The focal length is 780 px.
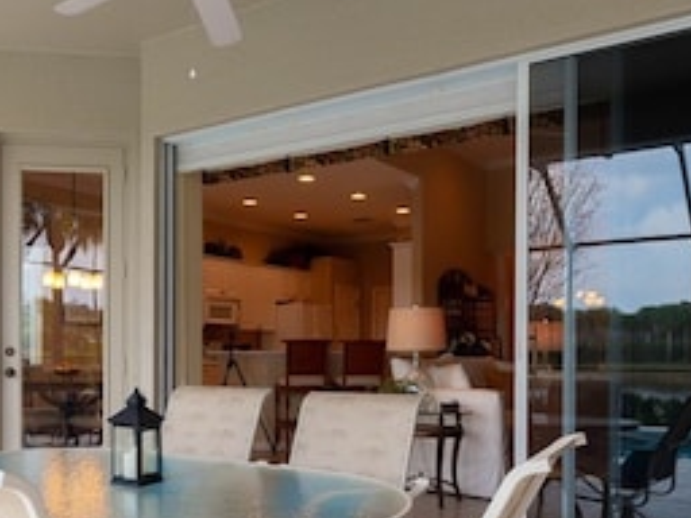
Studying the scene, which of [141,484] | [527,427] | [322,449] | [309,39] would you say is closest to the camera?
[141,484]

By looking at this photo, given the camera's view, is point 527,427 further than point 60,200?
No

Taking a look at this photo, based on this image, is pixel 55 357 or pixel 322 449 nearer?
pixel 322 449

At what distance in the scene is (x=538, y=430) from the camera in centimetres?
346

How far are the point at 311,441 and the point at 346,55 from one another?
2007 mm

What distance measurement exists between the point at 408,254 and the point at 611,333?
581cm

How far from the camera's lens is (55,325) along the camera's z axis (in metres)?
4.80

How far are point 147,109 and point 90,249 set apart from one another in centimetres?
96

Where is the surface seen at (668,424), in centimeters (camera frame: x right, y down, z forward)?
(125, 67, 320)

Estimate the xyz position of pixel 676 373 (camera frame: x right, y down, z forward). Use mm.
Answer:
(1268, 470, 3193)

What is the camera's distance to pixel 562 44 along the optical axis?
3.50 metres

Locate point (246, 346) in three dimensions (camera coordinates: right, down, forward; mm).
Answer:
(-1385, 1230, 10471)

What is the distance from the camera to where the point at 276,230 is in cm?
1172

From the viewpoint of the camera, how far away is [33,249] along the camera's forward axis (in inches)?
189

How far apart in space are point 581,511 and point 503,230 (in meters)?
6.94

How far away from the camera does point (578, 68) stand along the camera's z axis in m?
3.53

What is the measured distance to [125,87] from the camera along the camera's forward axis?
16.0ft

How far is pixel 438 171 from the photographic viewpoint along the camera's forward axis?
342 inches

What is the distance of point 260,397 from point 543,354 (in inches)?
49.8

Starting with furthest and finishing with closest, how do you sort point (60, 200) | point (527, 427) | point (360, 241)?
point (360, 241)
point (60, 200)
point (527, 427)

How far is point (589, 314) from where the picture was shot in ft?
11.2

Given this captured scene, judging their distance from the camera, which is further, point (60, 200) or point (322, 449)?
point (60, 200)

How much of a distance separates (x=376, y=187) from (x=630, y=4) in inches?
220
